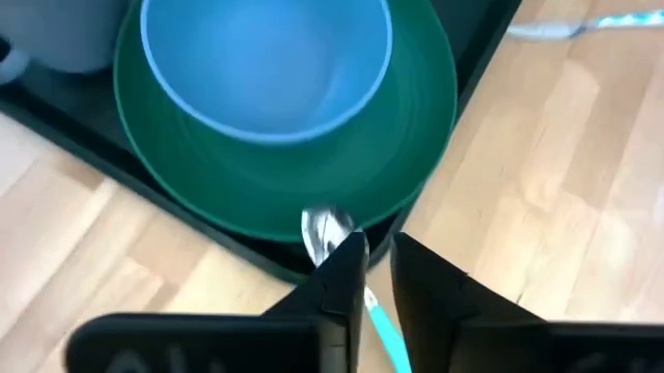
Does the spot at <503, 133> fall at a range of less than 500 mm from the camera? Reply YES or NO.
YES
Does the spot at <114, 35> fall at a range of less than 100 mm from the camera? Reply YES or NO.
NO
Does the spot at <560, 239> fall at a range of less than 200 mm from the camera? Reply YES or NO.
NO
